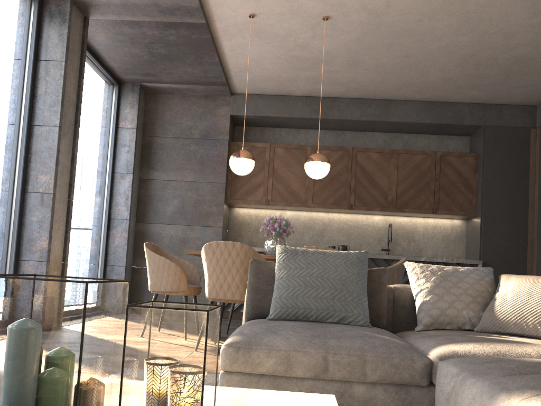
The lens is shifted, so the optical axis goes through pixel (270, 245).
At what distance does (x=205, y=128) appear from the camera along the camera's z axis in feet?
20.9

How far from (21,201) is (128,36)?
6.88 feet

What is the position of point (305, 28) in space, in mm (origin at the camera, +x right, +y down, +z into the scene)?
(348, -2148, 4622)

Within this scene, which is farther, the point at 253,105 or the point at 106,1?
the point at 253,105

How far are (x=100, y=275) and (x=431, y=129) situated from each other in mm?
4875

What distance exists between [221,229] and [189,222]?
0.43 meters

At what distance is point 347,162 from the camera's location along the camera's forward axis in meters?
6.40

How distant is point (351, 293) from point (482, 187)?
4564mm

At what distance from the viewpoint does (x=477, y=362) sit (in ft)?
5.25

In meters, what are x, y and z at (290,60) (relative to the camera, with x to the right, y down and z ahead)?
(0.23, -2.11, 5.32)

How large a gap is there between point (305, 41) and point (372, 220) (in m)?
2.75

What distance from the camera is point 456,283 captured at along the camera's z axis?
2.53m

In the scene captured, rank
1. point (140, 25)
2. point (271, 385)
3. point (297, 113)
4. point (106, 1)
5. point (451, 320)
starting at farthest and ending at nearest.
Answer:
1. point (297, 113)
2. point (140, 25)
3. point (106, 1)
4. point (451, 320)
5. point (271, 385)

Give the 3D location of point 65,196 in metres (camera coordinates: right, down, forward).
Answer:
(-1.93, -0.46, 4.39)

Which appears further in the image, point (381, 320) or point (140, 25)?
point (140, 25)

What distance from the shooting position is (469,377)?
4.88 ft

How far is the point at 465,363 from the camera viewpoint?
1.62 meters

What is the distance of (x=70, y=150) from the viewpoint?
4.43m

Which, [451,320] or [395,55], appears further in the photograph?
[395,55]

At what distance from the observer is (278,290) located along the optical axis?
2.43 meters

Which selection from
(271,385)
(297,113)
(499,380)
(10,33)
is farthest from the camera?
(297,113)

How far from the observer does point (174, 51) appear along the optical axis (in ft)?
17.0

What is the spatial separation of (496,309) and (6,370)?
2.23 metres
